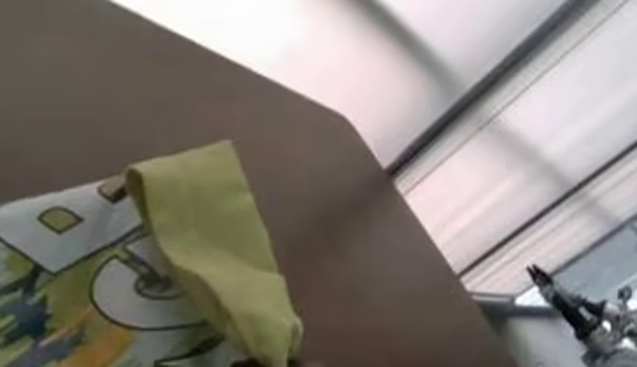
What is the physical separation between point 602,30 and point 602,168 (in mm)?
1048

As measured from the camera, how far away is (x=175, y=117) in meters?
0.513

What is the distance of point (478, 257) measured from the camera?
2.556 m

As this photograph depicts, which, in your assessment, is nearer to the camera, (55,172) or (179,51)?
(55,172)

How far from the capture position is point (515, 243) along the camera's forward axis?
8.619 feet

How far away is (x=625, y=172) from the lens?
8.373 ft

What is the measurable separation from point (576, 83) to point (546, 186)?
661 mm

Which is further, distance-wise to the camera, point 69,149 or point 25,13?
point 25,13

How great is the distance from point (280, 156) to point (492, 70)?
971 mm

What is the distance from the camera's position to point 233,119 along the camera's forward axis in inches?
23.76

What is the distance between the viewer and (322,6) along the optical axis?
1038mm

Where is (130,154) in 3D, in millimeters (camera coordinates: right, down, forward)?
(-140, -22, 419)

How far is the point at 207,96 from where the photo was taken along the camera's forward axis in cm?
59.6

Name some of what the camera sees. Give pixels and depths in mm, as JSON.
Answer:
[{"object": "white printed graphic", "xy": [48, 249], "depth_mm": 267}]

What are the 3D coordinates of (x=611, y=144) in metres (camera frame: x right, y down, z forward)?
(1.042, -0.134, 2.201)

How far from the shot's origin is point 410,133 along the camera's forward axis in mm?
1519

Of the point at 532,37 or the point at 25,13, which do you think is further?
the point at 532,37

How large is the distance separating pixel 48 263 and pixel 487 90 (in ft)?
4.419
